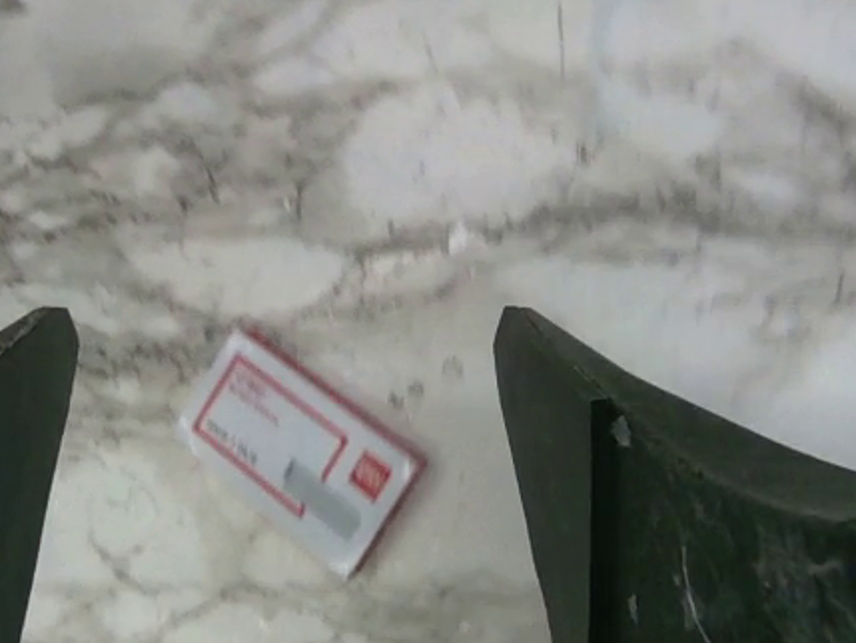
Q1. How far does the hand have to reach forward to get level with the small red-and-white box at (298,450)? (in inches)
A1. ~1.1 inches.

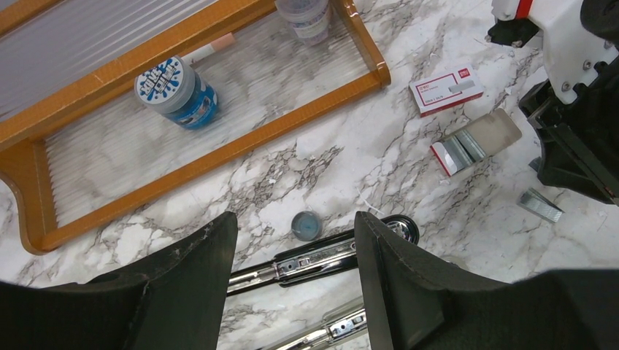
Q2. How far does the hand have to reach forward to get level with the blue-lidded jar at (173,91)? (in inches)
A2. ~7.9 inches.

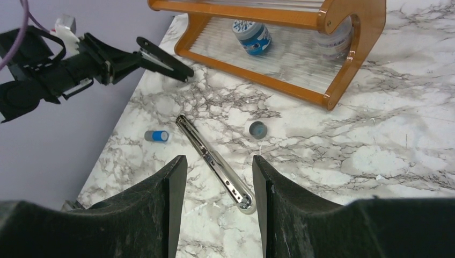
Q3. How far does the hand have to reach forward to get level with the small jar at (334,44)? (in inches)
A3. ~10.7 inches.

